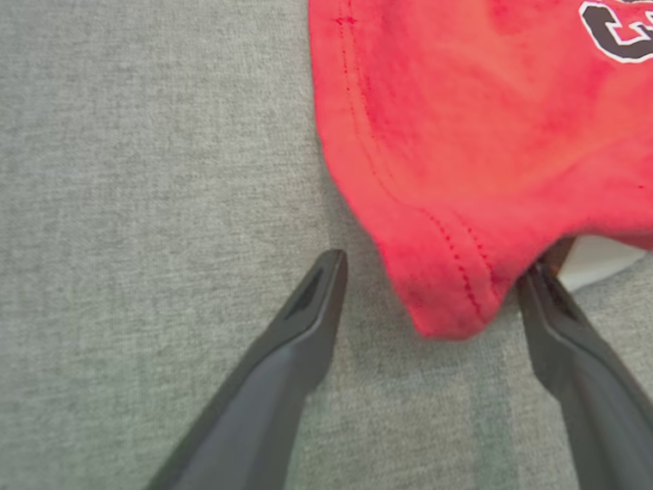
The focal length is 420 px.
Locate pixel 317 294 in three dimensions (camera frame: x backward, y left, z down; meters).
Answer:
(-0.090, 0.002, 0.010)

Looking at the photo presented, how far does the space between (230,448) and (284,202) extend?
0.254ft

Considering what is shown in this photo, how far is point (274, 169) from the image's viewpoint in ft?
0.442

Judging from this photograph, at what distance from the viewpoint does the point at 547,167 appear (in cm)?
13.1

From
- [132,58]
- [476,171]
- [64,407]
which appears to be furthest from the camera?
[132,58]

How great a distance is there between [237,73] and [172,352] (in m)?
0.096

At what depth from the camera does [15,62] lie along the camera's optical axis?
0.495 feet

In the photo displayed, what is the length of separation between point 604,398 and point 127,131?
14.3 cm

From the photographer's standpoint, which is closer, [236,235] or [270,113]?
[236,235]

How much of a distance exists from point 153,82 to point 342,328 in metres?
0.103

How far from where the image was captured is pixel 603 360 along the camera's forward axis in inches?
2.56

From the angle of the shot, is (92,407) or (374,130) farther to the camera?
(374,130)

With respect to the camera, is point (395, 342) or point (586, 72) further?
point (586, 72)

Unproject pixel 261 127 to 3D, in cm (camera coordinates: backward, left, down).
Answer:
(-14.2, 2.0, -3.8)

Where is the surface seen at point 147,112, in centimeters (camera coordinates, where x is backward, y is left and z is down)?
(-14.3, 5.5, -4.2)

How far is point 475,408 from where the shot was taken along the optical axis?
0.354 ft

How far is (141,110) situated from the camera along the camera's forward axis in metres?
0.143

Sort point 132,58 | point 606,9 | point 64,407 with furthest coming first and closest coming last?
point 606,9 > point 132,58 > point 64,407

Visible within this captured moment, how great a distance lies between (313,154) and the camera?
138 millimetres

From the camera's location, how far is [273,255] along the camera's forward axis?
0.122 m

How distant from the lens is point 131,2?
170 millimetres

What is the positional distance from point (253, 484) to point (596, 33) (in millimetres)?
223
